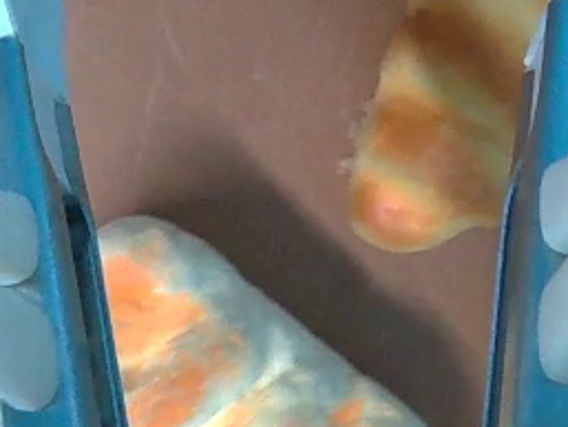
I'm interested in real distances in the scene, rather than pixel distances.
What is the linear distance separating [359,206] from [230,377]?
0.06 metres

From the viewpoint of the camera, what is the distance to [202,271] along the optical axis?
18.9 cm

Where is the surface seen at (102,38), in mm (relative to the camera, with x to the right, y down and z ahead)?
(-45, -43, 214)

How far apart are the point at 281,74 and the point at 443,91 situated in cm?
4.5

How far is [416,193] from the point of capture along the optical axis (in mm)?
208

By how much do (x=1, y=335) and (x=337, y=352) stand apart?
14.7cm

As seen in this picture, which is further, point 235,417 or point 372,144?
point 372,144

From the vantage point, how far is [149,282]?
183 millimetres

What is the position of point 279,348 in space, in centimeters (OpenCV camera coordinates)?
(-0.1, 3.0, 19.4)

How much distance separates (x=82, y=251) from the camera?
86mm

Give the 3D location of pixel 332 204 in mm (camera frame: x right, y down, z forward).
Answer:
(13, -2, 231)

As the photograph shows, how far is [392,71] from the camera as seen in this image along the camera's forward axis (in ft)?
0.69

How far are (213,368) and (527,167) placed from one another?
11.5 centimetres

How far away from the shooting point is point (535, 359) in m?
0.07

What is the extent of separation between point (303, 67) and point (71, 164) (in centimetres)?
14.0

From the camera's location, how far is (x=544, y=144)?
0.262 ft

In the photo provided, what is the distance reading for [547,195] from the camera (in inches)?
3.01

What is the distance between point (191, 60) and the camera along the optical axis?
0.22 metres

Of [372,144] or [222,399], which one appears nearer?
[222,399]

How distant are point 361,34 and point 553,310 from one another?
0.16m
